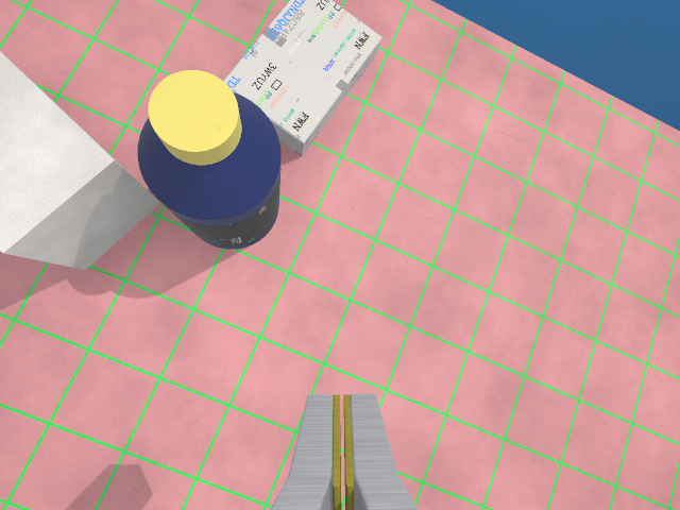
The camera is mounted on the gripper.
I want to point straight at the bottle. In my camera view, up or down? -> up
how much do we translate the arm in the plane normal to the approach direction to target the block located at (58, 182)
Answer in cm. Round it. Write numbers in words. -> left by twelve centimetres / up by five centimetres
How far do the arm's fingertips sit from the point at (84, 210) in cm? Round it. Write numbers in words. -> seventeen centimetres
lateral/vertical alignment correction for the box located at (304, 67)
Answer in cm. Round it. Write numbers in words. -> left by two centimetres / up by eleven centimetres
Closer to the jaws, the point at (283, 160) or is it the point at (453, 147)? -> the point at (283, 160)
